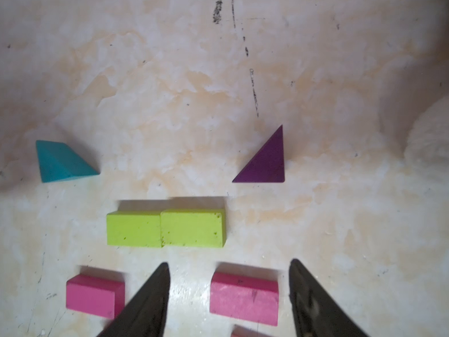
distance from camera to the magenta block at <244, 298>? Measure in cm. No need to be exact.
That's 17 centimetres.

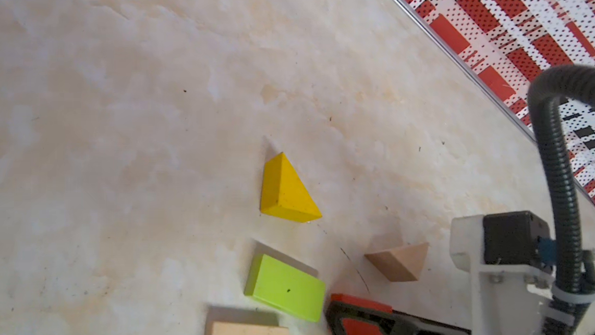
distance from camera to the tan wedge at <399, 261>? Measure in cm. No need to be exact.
That's 30 centimetres.

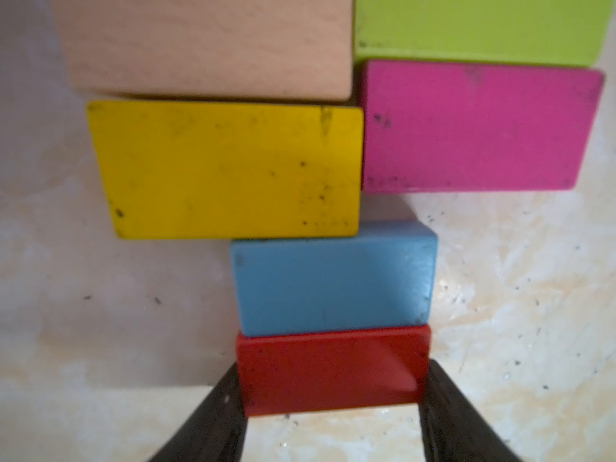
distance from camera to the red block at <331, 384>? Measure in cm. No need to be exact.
That's 8 centimetres.

